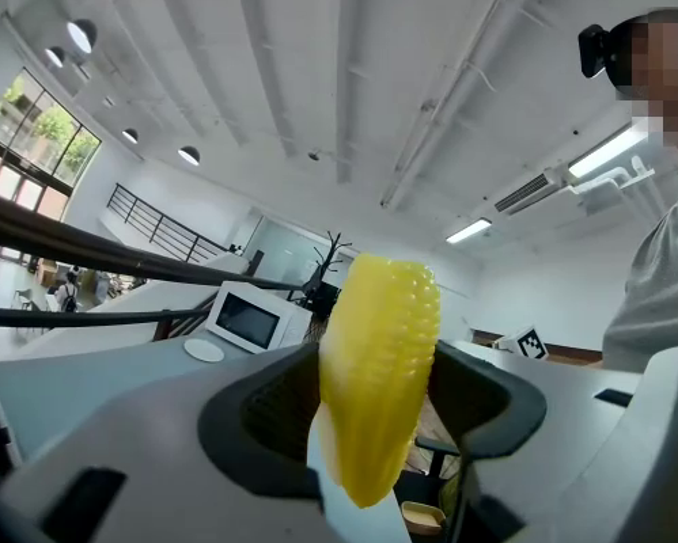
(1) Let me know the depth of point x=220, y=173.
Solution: About 4.90 meters.
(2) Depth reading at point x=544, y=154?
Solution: 1.45 meters.
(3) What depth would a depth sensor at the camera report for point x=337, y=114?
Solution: Approximately 2.56 meters.
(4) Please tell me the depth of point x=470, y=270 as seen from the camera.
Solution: Maybe 4.47 meters.
